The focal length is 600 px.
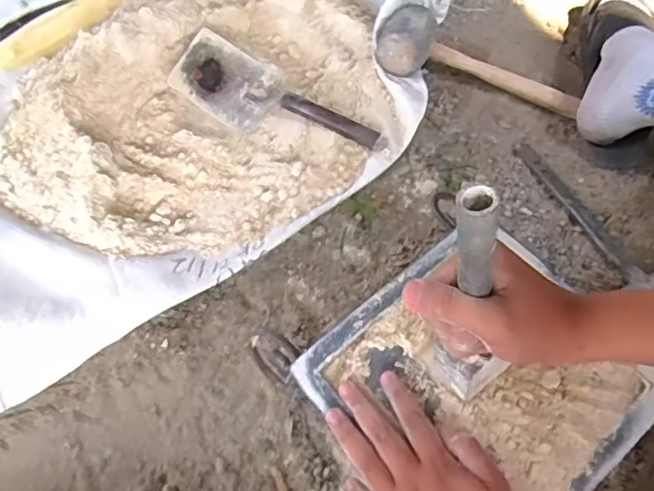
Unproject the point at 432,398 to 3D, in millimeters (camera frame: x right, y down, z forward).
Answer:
(91, 132, 519)

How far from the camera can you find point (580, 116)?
74.7 centimetres

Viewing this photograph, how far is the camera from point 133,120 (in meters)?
0.82

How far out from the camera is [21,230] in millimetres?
727

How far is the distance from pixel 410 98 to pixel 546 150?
0.20m

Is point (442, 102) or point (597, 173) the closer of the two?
point (597, 173)

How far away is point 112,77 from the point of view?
805mm

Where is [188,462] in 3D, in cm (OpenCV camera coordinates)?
(-14.3, 22.6, 63.8)

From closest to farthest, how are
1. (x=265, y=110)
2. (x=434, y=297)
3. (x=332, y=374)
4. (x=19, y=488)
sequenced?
(x=434, y=297)
(x=332, y=374)
(x=19, y=488)
(x=265, y=110)

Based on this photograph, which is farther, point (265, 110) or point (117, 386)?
point (265, 110)

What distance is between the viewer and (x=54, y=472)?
0.65 m

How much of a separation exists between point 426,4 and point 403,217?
1.035 feet

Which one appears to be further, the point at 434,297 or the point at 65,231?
the point at 65,231

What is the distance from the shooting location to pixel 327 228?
751 millimetres

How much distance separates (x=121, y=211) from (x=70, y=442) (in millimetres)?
267

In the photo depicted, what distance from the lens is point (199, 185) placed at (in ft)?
2.53

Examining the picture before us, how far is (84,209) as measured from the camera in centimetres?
73.5

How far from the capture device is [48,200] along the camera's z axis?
75.7 cm

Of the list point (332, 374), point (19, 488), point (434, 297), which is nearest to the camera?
point (434, 297)

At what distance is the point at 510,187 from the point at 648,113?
0.586 ft

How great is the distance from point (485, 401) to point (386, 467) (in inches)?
4.02

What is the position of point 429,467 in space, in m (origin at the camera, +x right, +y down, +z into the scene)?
(0.081, 0.175, 0.471)

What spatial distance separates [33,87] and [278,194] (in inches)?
14.70
